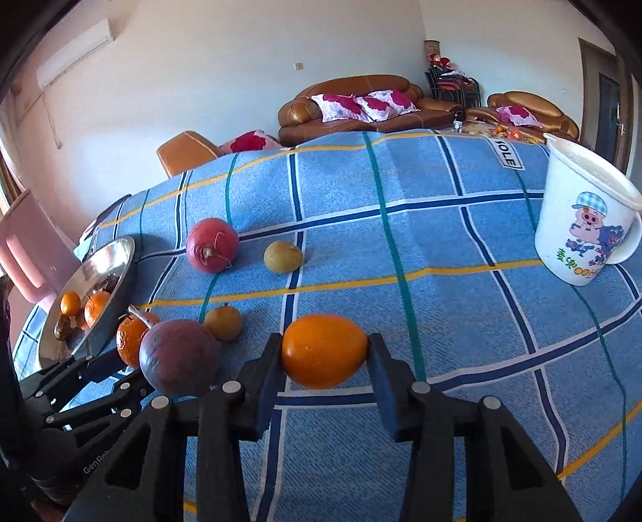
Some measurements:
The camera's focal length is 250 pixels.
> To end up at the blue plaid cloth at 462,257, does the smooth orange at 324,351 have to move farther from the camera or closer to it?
farther
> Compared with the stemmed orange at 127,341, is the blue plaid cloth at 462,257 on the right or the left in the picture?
right
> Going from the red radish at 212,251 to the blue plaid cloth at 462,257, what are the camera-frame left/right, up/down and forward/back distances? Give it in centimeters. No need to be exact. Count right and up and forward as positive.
(+20, -1, -2)
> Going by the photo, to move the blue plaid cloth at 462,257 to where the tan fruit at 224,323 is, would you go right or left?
left
